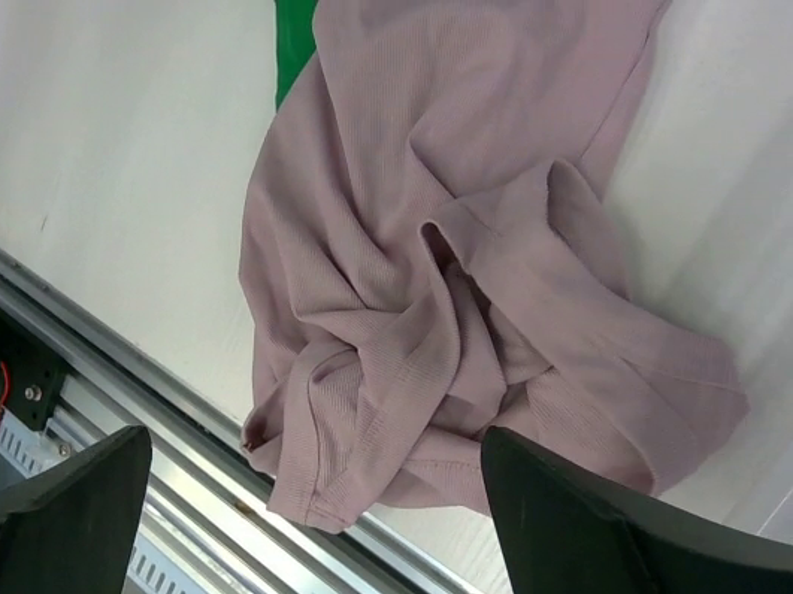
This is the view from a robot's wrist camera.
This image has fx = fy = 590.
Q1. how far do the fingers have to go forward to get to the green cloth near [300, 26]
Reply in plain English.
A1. The axial distance from the jaws to the green cloth near [300, 26] is 29.3cm.

